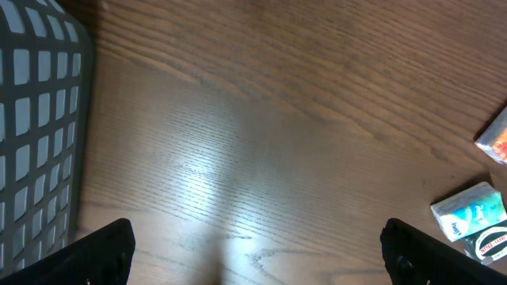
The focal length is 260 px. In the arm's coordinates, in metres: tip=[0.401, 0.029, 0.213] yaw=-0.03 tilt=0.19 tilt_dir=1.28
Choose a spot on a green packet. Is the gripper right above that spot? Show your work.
Green packet: at (469, 212)
Spot straight below the gripper: (244, 122)
Error right in the image ≈ 0.287 m
Error up in the image ≈ -0.111 m
Image right, in the arm's axes = (cos(yaw), sin(yaw)) = (cos(-0.03), sin(-0.03)) = (1.000, -0.030)
Image up, in the arm's axes = (-sin(yaw), cos(yaw)) = (0.030, 1.000)
Move = error right × image right + error up × image up = 0.287 × (1.000, -0.030) + (-0.111) × (0.030, 1.000) = (0.284, -0.120) m
New position = tip + move = (0.401, 0.029) + (0.284, -0.120) = (0.685, -0.091) m
Distance to move = √(0.284² + (-0.120)²) = 0.308 m
Lined up (within 0.02 m)? 0.308 ≥ 0.02, so no
